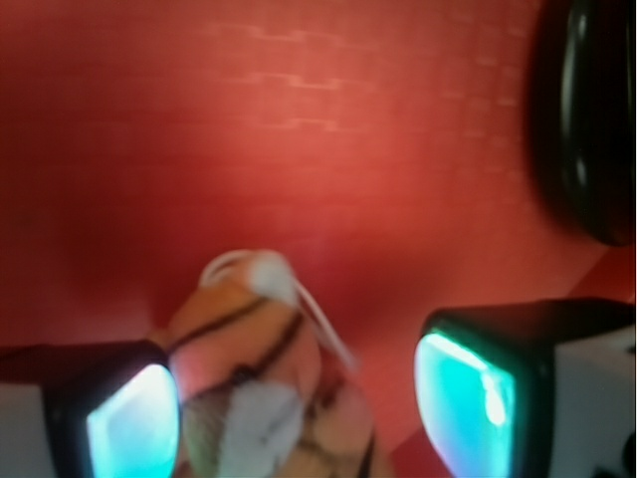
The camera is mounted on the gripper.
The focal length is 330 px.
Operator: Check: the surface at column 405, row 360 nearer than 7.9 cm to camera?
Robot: no
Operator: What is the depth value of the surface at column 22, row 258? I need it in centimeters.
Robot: about 6.8 cm
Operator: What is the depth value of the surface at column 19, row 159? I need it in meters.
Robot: about 0.062 m
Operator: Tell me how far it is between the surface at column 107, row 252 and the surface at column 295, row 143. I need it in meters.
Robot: about 0.050 m
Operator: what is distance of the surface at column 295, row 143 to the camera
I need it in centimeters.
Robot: about 7.7 cm
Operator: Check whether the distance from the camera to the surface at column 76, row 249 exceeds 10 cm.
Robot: no
